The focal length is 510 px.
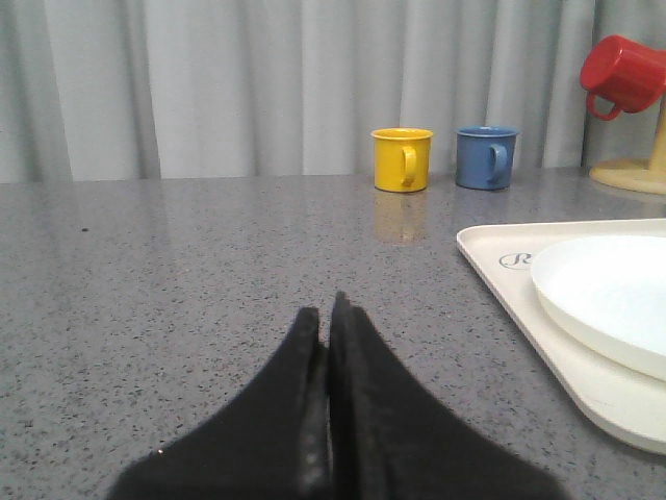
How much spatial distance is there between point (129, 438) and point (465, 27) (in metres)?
0.637

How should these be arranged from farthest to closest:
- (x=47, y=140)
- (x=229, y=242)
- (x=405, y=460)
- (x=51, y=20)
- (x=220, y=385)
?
(x=47, y=140) → (x=51, y=20) → (x=229, y=242) → (x=220, y=385) → (x=405, y=460)

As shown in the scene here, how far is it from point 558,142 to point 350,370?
73.2 centimetres

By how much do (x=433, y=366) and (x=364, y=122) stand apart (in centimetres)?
49.3

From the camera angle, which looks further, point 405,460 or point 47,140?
point 47,140

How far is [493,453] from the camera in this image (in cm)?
6.4

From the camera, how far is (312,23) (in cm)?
65.2

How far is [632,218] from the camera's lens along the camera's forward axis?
51.7 cm

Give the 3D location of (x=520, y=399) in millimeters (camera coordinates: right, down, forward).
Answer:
(92, 85, 253)

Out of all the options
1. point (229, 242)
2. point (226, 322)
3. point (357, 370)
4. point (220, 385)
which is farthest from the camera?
point (229, 242)

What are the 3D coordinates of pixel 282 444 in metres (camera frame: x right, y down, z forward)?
(-0.006, 0.027, 0.065)

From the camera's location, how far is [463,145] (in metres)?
0.631

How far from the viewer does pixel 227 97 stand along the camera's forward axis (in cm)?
67.5

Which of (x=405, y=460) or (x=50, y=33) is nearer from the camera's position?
(x=405, y=460)

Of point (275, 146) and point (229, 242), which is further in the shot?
point (275, 146)

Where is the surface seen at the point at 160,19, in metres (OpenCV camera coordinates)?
(-0.214, -0.257, 0.637)

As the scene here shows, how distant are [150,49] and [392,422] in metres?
0.674

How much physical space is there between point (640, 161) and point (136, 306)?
67.6 centimetres

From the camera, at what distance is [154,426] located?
0.240 meters

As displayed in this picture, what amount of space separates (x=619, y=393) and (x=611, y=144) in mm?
582

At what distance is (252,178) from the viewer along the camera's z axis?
2.323 feet

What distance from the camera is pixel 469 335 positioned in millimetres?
309

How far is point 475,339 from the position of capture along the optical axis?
305 millimetres
